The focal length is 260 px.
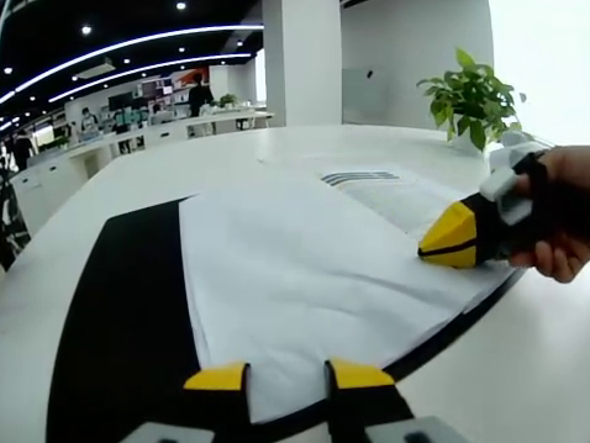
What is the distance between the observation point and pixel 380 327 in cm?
13.3

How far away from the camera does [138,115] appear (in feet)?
14.252

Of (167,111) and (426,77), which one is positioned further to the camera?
(167,111)

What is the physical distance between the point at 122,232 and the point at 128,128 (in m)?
5.664

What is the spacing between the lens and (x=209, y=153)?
2.015 ft

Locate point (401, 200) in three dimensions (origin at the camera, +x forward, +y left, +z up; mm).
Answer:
(286, -124, 26)

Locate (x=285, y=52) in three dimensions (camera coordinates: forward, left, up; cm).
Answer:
(238.8, 8.6, 184.4)

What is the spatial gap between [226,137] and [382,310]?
2.832 ft

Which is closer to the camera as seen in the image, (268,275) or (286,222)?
(268,275)

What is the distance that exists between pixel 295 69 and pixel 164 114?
2246 millimetres

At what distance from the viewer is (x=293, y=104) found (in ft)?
8.831

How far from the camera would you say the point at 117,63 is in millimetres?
4365

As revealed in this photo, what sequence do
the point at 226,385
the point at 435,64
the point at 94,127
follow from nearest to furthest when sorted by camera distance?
the point at 226,385 → the point at 435,64 → the point at 94,127

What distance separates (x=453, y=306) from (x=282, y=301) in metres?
0.113

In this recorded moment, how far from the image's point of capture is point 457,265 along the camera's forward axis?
0.172 meters

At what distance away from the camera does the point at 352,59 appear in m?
3.239

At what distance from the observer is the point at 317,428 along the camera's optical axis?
0.287 ft
